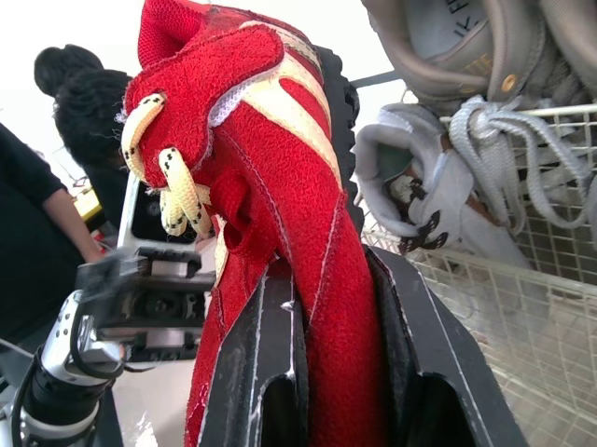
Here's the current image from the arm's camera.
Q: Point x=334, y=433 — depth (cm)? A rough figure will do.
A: around 6 centimetres
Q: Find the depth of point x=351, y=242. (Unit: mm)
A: around 76 millimetres
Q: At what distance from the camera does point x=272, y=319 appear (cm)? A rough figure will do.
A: around 6 centimetres
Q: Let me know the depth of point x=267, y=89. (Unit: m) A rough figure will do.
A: around 0.09 metres
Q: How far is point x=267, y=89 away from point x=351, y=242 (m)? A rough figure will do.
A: around 0.05 metres
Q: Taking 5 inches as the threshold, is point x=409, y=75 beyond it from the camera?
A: yes
